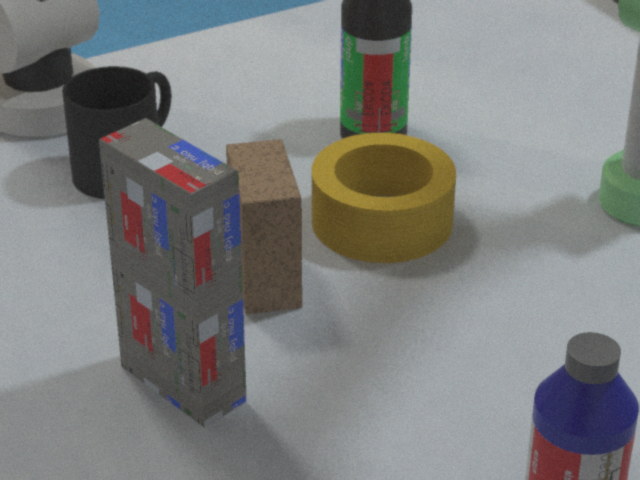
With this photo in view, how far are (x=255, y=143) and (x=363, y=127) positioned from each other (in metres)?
0.187

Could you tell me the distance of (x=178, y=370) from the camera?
0.949 meters

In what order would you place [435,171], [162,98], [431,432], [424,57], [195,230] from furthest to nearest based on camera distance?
[424,57] > [162,98] > [435,171] > [431,432] > [195,230]

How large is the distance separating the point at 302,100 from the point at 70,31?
0.215m

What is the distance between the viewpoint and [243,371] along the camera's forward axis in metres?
0.960

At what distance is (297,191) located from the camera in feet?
3.315

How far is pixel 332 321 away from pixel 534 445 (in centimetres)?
23.7

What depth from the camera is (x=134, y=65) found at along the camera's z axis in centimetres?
136.2

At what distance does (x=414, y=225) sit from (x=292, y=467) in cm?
24.3

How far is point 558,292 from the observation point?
1077 millimetres

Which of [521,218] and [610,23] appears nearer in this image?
[521,218]

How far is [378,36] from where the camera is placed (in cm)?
117.8

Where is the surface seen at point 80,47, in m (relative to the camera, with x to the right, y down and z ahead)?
(-0.437, -0.351, 2.678)

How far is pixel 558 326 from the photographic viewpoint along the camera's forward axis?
104.4 centimetres

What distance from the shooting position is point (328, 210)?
43.41 inches

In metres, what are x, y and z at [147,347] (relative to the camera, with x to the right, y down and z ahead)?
(-0.114, 0.071, 0.967)

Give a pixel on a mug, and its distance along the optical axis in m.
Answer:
(104, 122), 1.136 m

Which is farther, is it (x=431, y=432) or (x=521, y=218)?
(x=521, y=218)
